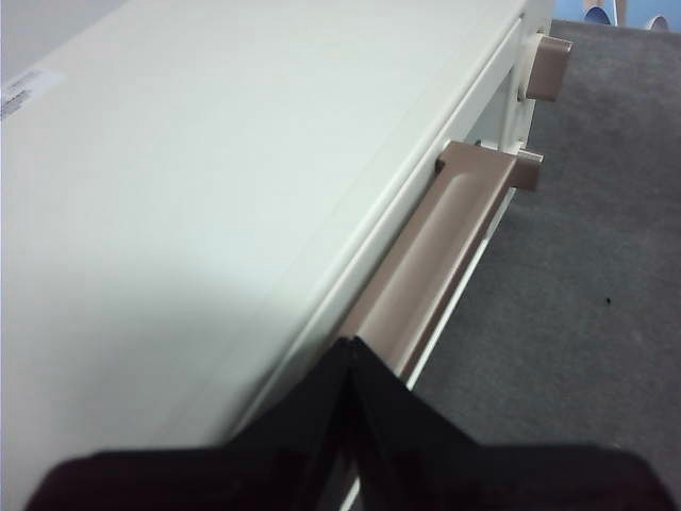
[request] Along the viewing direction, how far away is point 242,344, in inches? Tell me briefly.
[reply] Roughly 5.2 inches from the viewpoint.
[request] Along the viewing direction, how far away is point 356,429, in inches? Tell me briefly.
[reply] Roughly 4.3 inches from the viewpoint.
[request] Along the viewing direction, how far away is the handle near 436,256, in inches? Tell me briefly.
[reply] Roughly 6.3 inches from the viewpoint.
